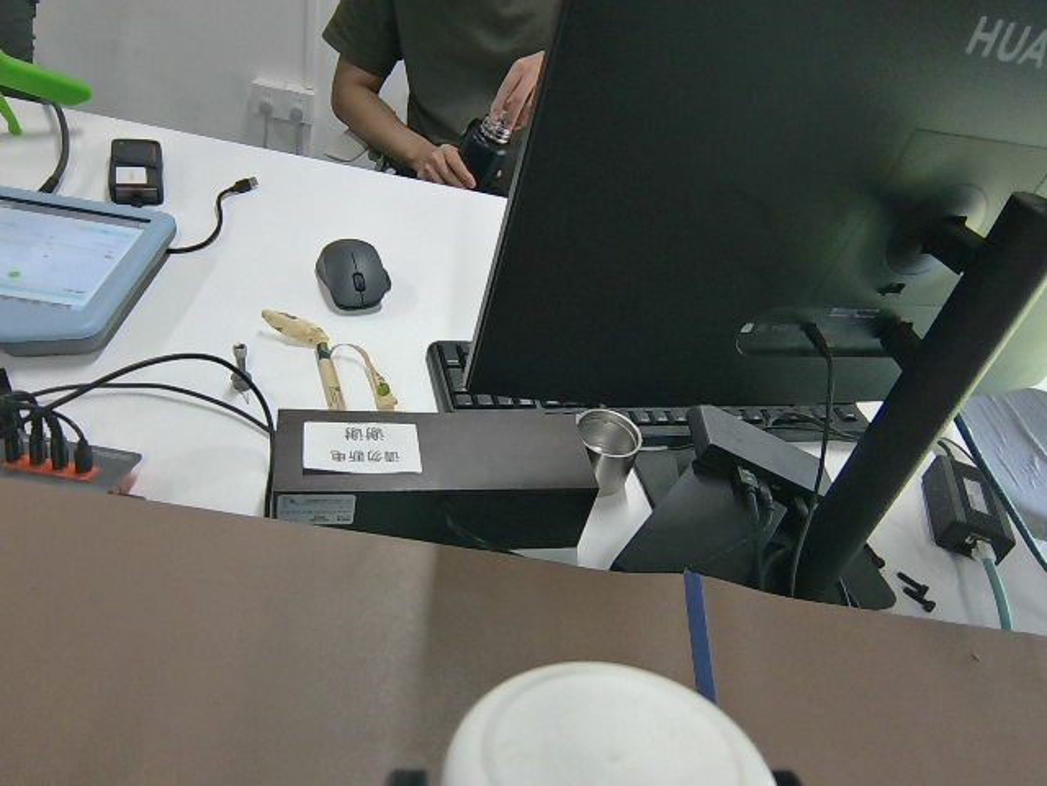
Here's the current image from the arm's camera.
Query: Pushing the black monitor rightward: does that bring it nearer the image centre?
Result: no
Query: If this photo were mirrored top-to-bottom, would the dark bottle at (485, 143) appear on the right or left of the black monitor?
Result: left
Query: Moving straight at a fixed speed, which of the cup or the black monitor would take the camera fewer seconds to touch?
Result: the black monitor
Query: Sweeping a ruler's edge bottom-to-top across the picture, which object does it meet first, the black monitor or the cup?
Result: the cup
